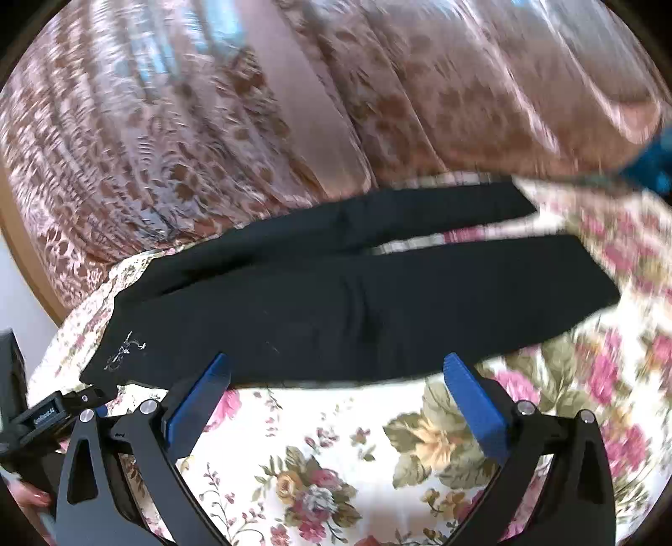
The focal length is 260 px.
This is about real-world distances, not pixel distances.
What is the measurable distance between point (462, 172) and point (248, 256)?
0.470 m

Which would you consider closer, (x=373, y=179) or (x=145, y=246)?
(x=373, y=179)

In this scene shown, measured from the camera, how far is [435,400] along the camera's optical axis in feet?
0.533

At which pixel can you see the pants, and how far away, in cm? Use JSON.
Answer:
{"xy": [357, 302], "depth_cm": 24.7}

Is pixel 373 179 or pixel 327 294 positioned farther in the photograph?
pixel 373 179

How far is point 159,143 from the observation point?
15.94 inches

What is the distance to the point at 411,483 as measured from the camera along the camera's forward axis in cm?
11.9

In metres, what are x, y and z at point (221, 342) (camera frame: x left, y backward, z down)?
(0.123, -0.255, 0.065)

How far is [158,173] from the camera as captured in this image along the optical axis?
451 mm

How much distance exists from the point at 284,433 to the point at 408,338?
0.125m

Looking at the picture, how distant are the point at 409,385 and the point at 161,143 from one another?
2.031 feet

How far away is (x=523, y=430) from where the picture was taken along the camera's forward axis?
52 mm

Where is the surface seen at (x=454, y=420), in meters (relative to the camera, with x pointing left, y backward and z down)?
(-0.080, -0.144, 0.094)

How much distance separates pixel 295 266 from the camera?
1.054 ft

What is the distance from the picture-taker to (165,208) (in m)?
0.520

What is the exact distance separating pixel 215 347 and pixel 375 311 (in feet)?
0.567

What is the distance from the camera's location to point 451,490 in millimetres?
105
